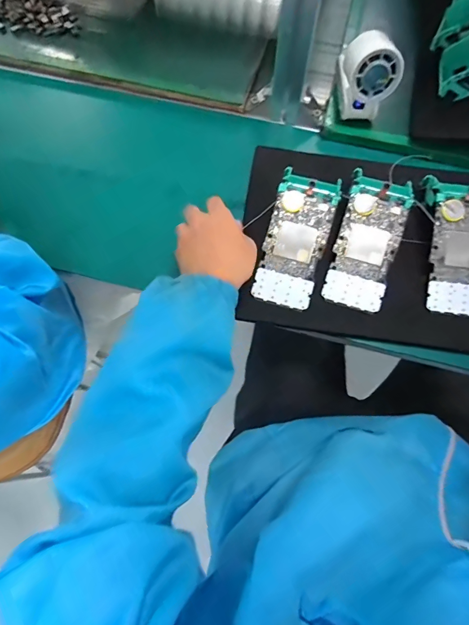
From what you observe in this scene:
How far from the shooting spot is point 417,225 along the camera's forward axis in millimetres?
442

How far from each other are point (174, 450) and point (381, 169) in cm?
43.1

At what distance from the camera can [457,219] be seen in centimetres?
40.9

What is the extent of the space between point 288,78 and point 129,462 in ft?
1.557

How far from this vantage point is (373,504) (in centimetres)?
33.2

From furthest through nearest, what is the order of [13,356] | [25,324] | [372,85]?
[372,85] > [25,324] > [13,356]

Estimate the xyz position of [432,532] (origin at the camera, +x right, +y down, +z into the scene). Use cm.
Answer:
(18.6, 20.7, 34.0)

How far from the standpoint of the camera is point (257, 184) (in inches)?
18.50

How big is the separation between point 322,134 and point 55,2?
0.481 m

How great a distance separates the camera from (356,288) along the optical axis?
0.411m

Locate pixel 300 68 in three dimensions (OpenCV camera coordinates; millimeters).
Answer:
(82, -301, 445)

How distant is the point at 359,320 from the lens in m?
0.405

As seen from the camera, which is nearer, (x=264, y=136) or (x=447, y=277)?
(x=447, y=277)

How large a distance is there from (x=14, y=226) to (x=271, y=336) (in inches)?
14.82

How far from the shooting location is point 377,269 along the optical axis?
40.9 cm

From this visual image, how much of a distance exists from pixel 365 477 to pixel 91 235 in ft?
1.496

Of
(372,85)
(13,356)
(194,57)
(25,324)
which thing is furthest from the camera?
(194,57)

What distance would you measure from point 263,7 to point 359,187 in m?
0.360

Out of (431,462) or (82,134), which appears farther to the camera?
(82,134)

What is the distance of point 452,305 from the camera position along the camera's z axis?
0.409 m

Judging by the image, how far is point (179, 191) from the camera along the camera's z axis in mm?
523

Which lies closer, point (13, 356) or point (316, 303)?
point (13, 356)

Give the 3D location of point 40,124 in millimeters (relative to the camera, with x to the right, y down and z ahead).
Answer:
(-262, -254, 487)
